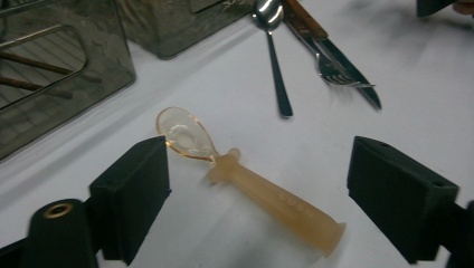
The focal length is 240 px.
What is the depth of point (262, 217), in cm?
14.0
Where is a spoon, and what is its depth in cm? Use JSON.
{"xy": [303, 219], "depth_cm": 12.3}
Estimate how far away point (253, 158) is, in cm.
16.5
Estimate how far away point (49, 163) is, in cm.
15.1
